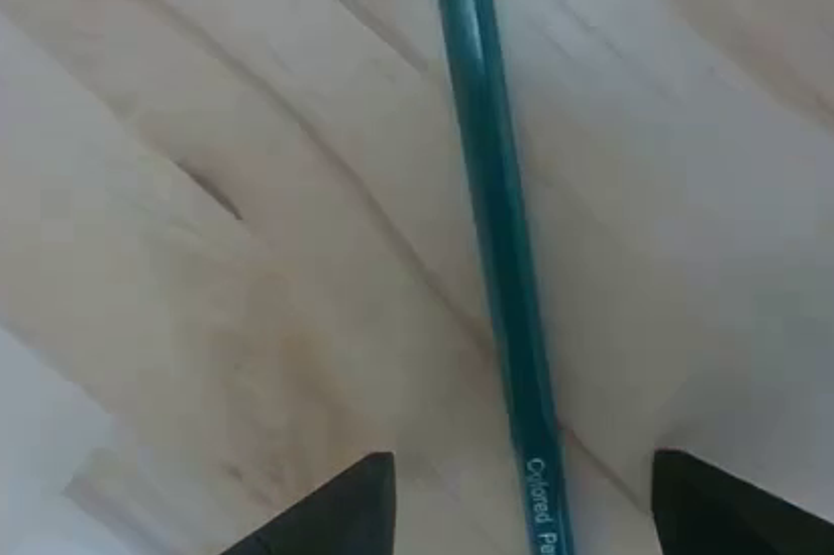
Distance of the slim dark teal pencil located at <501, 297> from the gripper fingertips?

3.0 centimetres

